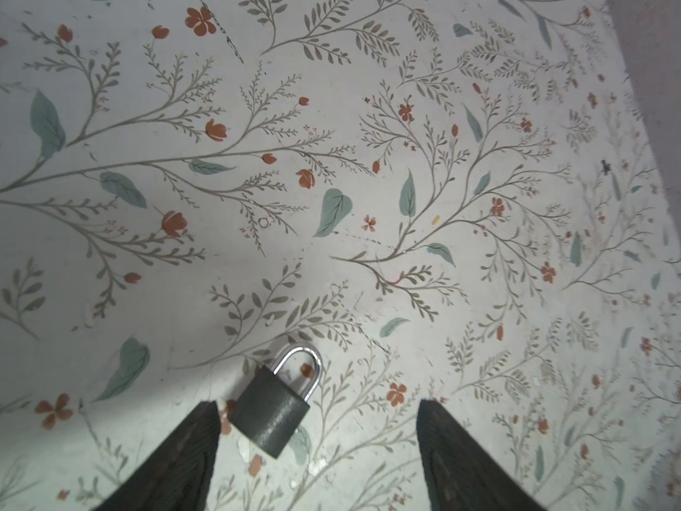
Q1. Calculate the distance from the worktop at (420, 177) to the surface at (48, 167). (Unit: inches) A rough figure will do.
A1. about 8 inches

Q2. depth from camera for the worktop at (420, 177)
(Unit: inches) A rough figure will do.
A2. about 8 inches

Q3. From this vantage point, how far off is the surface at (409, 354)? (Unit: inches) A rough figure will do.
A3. about 8 inches

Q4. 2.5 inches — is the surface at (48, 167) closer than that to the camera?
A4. no

